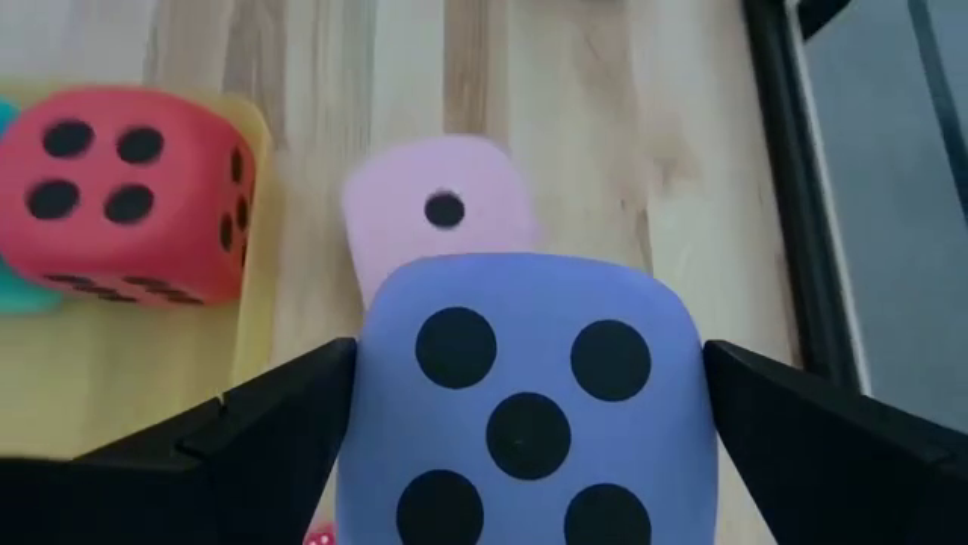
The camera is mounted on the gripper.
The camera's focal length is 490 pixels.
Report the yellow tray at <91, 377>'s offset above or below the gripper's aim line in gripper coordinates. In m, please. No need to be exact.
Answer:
It's 0.08 m down in the gripper's frame.
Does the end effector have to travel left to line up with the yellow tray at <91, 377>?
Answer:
Yes.
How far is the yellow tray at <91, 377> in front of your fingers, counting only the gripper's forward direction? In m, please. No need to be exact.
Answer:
Around 0.11 m forward.
